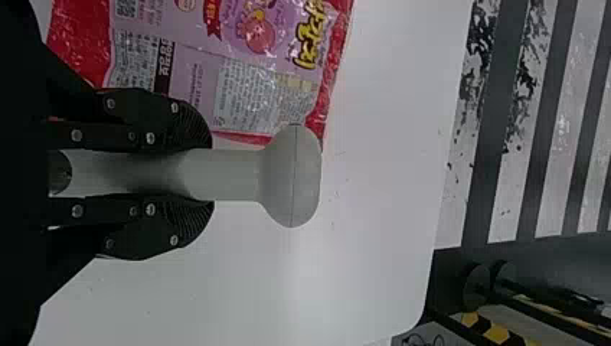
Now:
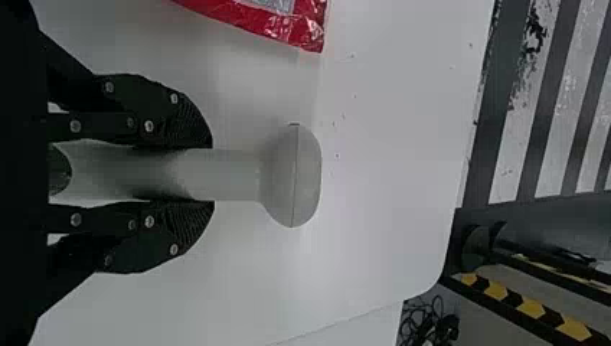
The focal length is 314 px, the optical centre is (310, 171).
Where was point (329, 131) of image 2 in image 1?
[327, 205]
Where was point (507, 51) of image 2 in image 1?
[500, 99]
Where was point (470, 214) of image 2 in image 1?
[470, 252]
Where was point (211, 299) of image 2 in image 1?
[237, 331]
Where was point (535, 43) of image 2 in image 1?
[526, 92]
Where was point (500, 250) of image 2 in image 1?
[502, 290]
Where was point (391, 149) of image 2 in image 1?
[376, 215]
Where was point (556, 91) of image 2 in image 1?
[551, 135]
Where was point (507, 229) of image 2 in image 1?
[508, 269]
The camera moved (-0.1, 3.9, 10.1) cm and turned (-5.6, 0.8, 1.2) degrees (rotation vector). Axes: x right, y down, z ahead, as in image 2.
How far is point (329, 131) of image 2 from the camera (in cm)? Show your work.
Same point in image 1: (327, 205)
Lens distortion: small
With the camera's turn undone = (327, 205) rotated by (5.6, -0.8, -1.2) degrees = (323, 174)
Disparity in y = 174 - 131 = 43 px
Pixels from centre = 174 - 171 = 3 px
Depth = (focal length · move down - pixels from centre · move ahead) / disparity = (314 · 3.9 - 3 · 10.1) / 43 = (1224.6 - 30.3) / 43 = 1194.3 / 43 = 27.8 cm
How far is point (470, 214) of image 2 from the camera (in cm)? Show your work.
Same point in image 1: (470, 252)
Lens distortion: small
With the camera's turn undone = (470, 252) rotated by (5.6, -0.8, -1.2) degrees = (463, 216)
Disparity in x = 463 - 470 = -7 px, too small to triangulate
Depth by eye ≈ 194.9 cm
